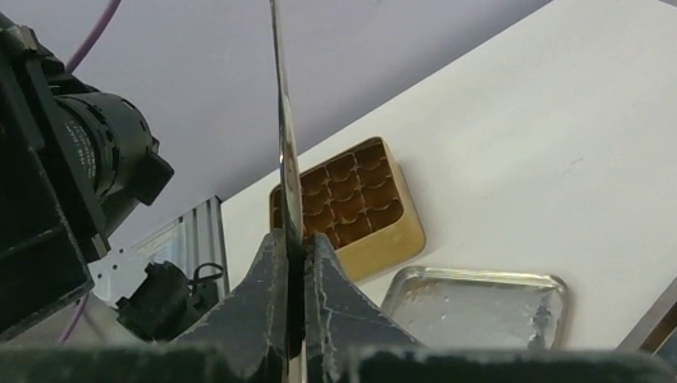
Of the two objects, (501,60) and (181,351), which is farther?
(501,60)

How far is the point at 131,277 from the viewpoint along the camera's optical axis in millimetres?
616

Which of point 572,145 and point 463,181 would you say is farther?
point 463,181

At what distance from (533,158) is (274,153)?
444 mm

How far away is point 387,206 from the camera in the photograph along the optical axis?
654mm

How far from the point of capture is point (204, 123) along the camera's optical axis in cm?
89.1

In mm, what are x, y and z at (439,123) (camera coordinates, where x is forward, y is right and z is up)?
(802, 144, 98)

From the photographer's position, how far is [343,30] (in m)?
0.86

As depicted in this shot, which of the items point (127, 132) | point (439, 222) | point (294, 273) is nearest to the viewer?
point (294, 273)

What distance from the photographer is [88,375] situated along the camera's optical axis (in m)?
0.03

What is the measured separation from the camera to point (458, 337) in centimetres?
54.7

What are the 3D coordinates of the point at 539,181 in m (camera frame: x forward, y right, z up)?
(0.639, 0.226, 0.012)

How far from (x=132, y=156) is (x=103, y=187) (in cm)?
3.8

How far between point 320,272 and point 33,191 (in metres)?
0.12

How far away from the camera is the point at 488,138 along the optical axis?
72.9cm

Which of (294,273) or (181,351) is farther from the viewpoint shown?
(294,273)

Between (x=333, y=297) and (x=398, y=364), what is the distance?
0.06 metres

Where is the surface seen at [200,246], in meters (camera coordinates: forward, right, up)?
(0.879, -0.223, -0.088)

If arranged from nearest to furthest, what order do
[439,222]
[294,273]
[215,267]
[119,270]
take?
[294,273], [119,270], [439,222], [215,267]

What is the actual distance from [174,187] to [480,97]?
523 mm

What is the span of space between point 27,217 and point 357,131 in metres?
0.74

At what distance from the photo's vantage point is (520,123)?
0.72 m

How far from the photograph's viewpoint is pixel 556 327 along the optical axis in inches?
20.05
